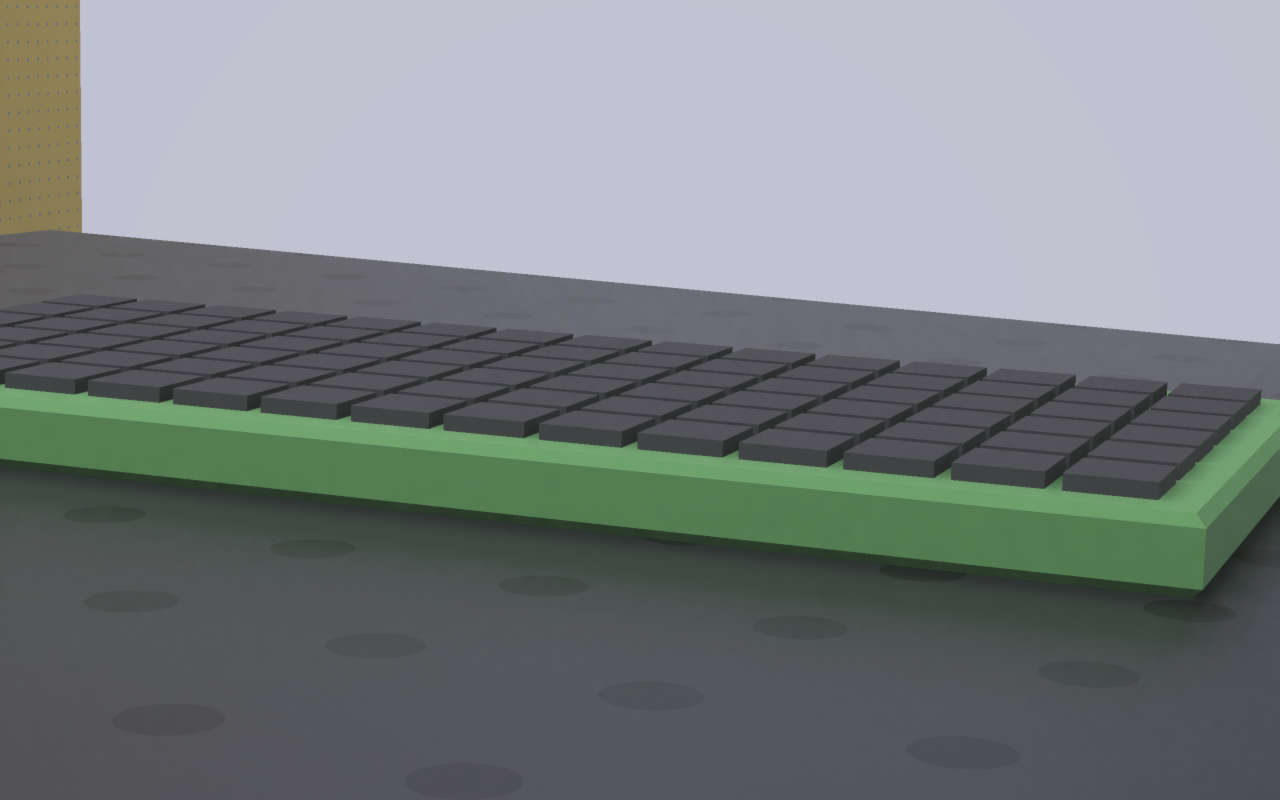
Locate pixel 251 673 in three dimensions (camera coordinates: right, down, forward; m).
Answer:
(-0.054, 0.038, 0.358)

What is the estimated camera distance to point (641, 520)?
449 mm

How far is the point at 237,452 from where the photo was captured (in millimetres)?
477

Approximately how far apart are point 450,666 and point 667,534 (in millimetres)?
91

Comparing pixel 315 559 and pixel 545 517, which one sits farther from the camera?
pixel 545 517

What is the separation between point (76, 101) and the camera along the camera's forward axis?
205.93 inches

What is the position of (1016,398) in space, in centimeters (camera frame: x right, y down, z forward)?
(7.4, 0.0, 50.9)

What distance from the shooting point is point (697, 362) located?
547 millimetres

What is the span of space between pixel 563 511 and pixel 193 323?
0.158m

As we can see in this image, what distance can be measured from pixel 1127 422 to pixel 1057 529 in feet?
0.262

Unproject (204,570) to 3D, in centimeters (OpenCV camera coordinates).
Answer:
(-7.0, 2.8, 41.8)

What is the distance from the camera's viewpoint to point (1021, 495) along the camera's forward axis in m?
0.425

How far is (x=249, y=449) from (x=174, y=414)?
18 millimetres

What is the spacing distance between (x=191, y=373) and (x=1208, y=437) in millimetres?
197

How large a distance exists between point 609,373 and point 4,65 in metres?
4.670

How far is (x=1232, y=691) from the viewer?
36.2 centimetres

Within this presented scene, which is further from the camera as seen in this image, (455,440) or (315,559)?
(455,440)

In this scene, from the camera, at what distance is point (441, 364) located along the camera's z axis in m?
0.533

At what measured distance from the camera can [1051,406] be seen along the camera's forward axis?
1.632 ft

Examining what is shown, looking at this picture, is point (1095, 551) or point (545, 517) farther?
point (545, 517)

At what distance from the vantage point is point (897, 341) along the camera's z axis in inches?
27.82
